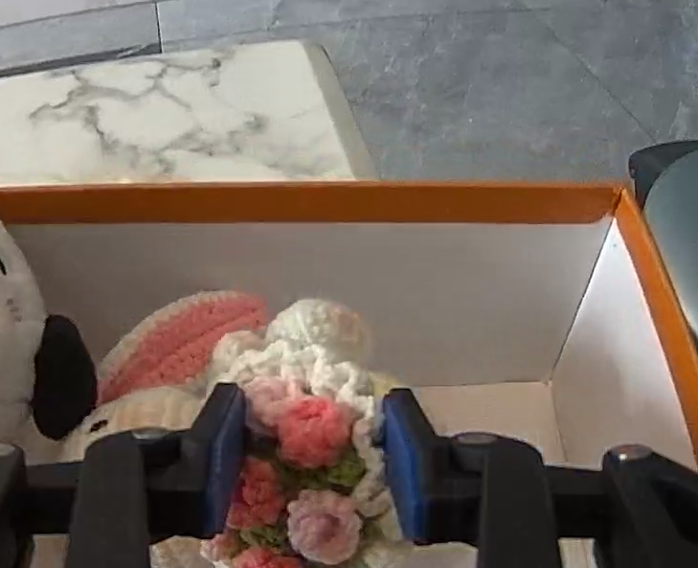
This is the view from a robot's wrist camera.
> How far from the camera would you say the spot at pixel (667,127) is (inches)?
It's about 46.3 in away.
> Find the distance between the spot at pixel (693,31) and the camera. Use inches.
I'd say 57.1 in.
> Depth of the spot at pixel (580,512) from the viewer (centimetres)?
9.0 cm, roughly.
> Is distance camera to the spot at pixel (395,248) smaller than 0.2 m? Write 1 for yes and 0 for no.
0
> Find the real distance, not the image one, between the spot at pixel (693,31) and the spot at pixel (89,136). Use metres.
Best guess: 1.491 m.
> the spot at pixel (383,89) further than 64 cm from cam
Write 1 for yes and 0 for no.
1
